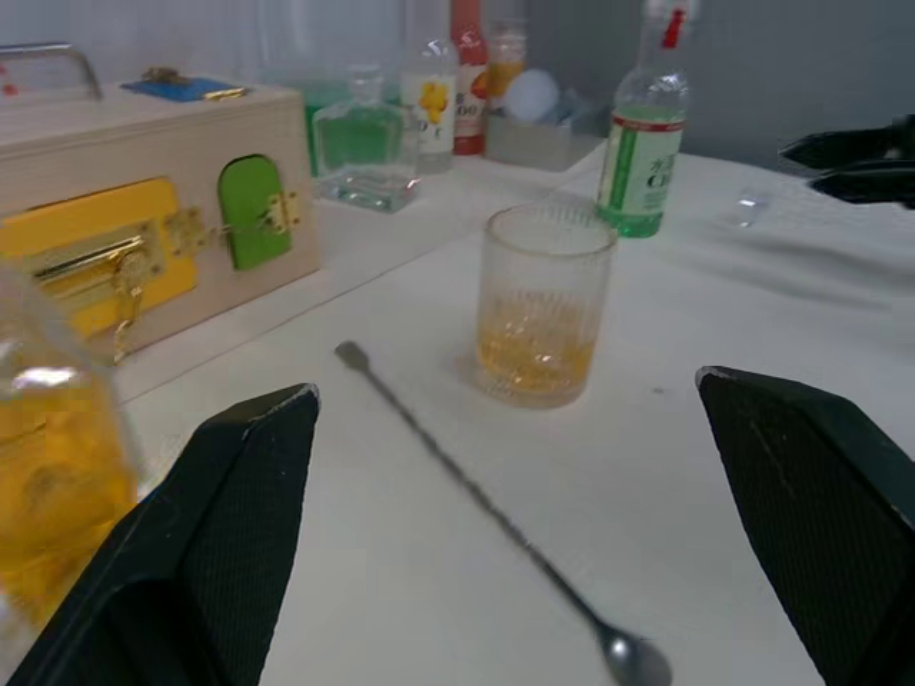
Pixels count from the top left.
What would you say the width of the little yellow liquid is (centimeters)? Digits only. 6.5
